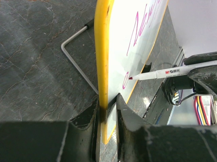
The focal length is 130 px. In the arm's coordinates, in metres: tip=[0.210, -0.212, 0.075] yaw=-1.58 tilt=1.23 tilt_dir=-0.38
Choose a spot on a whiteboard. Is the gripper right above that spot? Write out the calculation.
Whiteboard: at (123, 30)
Spot straight below the gripper: (75, 101)
Offset right in the picture ≈ -0.045 m (as if seen from straight overhead; perspective puts the point's pixel right of the landing spot)
Offset up in the picture ≈ 0.037 m
Picture right, in the arm's axes = (cos(yaw), sin(yaw)) = (cos(-1.58), sin(-1.58)) = (-0.009, -1.000)
Picture up, in the arm's axes = (-sin(yaw), cos(yaw)) = (1.000, -0.009)
Move = offset right × picture right + offset up × picture up = -0.045 × (-0.009, -1.000) + 0.037 × (1.000, -0.009) = (0.037, 0.045) m
Target = tip + move = (0.210, -0.212) + (0.037, 0.045) = (0.247, -0.167) m
Length of the move = √(0.037² + 0.045²) = 0.058 m
Lined up (within 0.02 m)? 0.058 ≥ 0.02, so no
